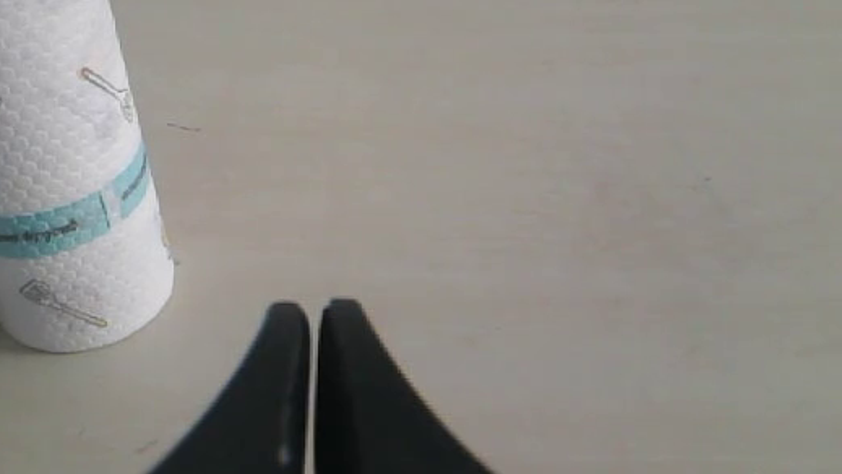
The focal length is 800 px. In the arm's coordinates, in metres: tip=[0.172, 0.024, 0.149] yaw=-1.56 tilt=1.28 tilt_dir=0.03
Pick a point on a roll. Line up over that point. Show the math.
Roll: at (0, 64)
Going straight down, the gripper lands: below the picture
Gap right in the picture ≈ -0.105 m
Gap up in the picture ≈ 0.150 m
Picture right, in the arm's axes = (cos(yaw), sin(yaw)) = (cos(-1.56), sin(-1.56)) = (0.011, -1.000)
Picture up, in the arm's axes = (-sin(yaw), cos(yaw)) = (1.000, 0.011)
Move = gap right × picture right + gap up × picture up = -0.105 × (0.011, -1.000) + 0.150 × (1.000, 0.011) = (0.149, 0.107) m
New position = tip + move = (0.172, 0.024) + (0.149, 0.107) = (0.321, 0.131) m
Length of the move = √(0.149² + 0.107²) = 0.183 m
Lined up to begin with (within 0.02 m)? 0.183 ≥ 0.02, so no
